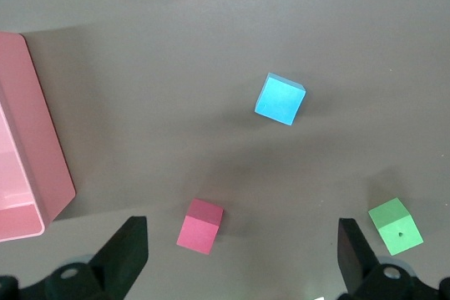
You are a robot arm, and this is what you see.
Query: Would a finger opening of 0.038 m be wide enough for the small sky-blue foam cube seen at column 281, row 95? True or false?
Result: False.
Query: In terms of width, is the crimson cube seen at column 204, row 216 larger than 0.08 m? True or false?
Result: False.
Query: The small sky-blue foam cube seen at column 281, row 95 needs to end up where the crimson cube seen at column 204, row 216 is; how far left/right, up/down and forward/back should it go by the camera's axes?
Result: Left 0.131 m, then down 0.208 m, then forward 0.063 m.
